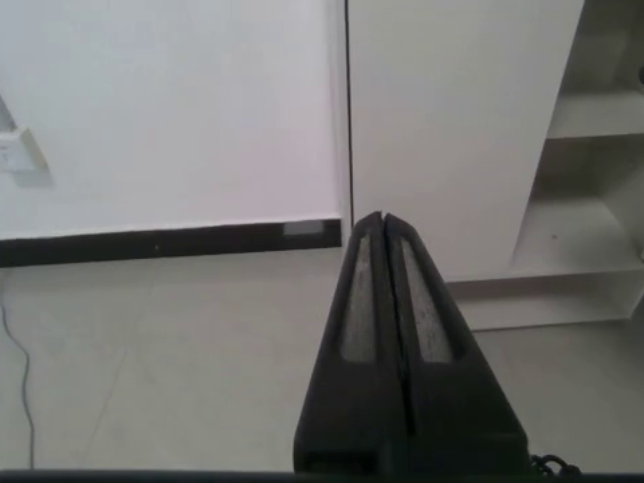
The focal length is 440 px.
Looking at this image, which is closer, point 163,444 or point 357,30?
point 357,30

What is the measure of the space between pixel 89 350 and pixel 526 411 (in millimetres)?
688

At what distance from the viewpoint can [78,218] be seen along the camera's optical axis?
0.809 metres

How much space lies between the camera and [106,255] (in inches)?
33.32

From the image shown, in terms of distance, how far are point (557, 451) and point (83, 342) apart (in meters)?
0.745

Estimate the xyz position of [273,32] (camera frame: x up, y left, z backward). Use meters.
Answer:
(0.306, 0.072, -0.639)

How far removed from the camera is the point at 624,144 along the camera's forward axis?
0.644 m

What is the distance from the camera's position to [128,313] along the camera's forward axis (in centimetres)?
76.6

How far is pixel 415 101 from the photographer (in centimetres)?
45.4

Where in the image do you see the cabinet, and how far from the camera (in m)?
(455,134), 0.480 m

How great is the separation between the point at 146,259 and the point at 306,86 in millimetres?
452

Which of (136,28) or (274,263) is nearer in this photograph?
(136,28)

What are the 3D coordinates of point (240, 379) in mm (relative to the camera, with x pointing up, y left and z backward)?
(-212, 125, -669)

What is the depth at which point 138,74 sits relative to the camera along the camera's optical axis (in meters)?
0.668

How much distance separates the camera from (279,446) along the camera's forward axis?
1.941ft

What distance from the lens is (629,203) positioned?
2.086ft

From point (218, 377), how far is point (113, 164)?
1.311ft

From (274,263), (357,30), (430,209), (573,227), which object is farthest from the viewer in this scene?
(274,263)
